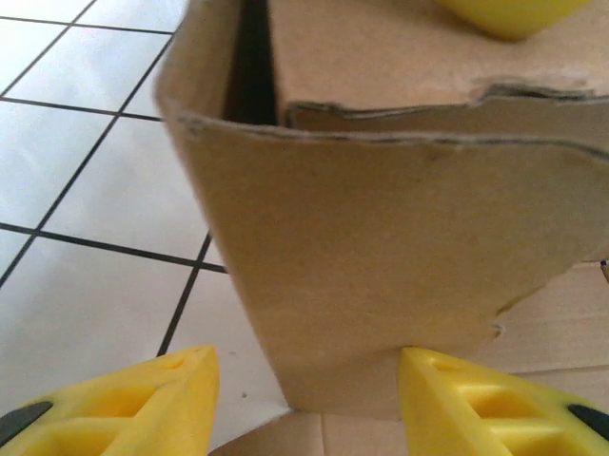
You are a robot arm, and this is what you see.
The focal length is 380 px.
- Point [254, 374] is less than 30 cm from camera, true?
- Yes
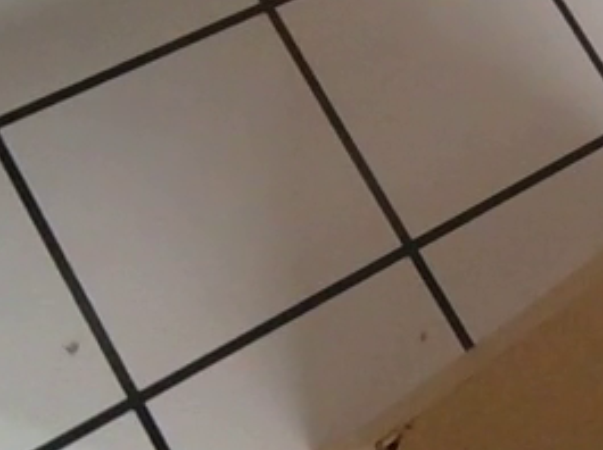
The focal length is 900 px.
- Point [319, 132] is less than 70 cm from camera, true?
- Yes
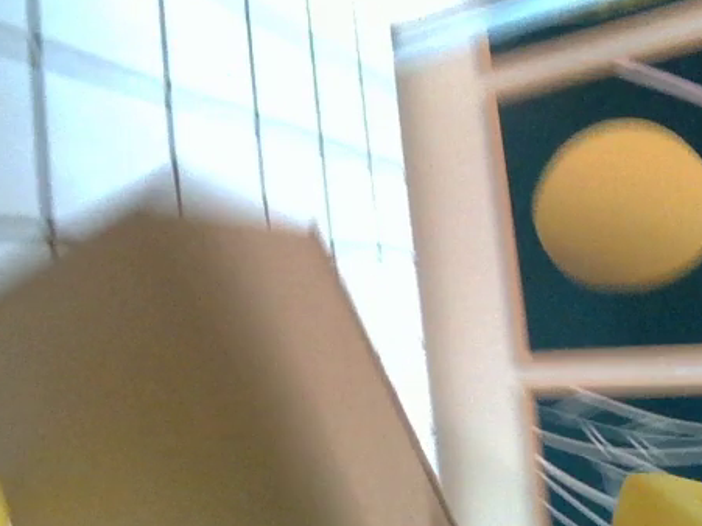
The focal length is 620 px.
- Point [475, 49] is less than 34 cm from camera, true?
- No
